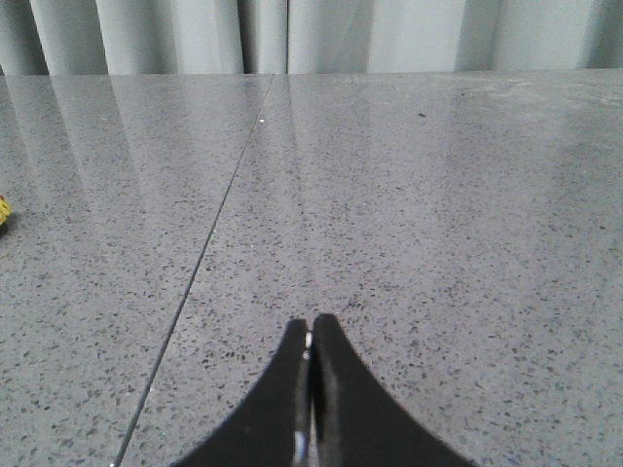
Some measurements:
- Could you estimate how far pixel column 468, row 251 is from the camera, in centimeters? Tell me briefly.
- Pixel column 468, row 251 is at a depth of 26.9 cm.
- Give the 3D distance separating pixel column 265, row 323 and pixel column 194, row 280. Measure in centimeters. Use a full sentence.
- The segment joining pixel column 265, row 323 and pixel column 194, row 280 has a length of 5.2 cm.
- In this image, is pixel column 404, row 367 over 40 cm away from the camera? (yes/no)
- no
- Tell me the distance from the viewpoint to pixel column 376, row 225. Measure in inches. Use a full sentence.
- Pixel column 376, row 225 has a depth from the camera of 11.7 in.
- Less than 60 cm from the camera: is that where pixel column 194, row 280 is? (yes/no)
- yes
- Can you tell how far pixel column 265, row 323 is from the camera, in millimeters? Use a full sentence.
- Looking through the camera, pixel column 265, row 323 is about 221 mm away.
